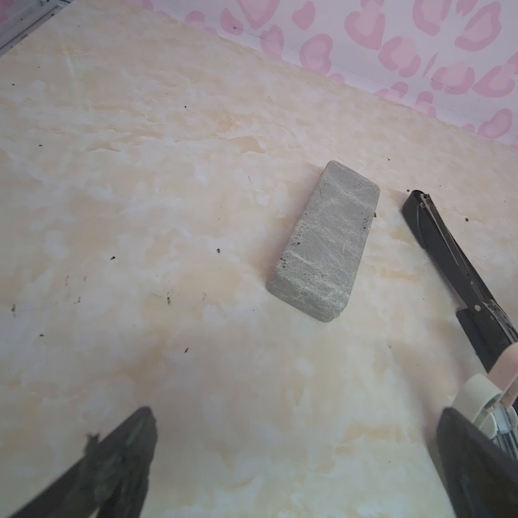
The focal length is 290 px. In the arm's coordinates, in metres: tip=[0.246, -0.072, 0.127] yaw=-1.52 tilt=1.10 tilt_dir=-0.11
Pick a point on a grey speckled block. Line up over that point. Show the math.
Grey speckled block: at (314, 272)
Going straight down, the gripper lands at: (235, 450)
Gap right in the picture ≈ 0.046 m
Gap up in the picture ≈ 0.114 m
Picture right, in the arm's axes = (cos(yaw), sin(yaw)) = (cos(-1.52), sin(-1.52)) = (0.051, -0.999)
Picture up, in the arm's axes = (-sin(yaw), cos(yaw)) = (0.999, 0.051)
Move = gap right × picture right + gap up × picture up = 0.046 × (0.051, -0.999) + 0.114 × (0.999, 0.051) = (0.116, -0.040) m
Goal = tip + move = (0.246, -0.072) + (0.116, -0.040) = (0.362, -0.112) m
Length of the move = √(0.116² + (-0.040)²) = 0.123 m
Lined up to begin with (within 0.02 m)? 0.123 ≥ 0.02, so no
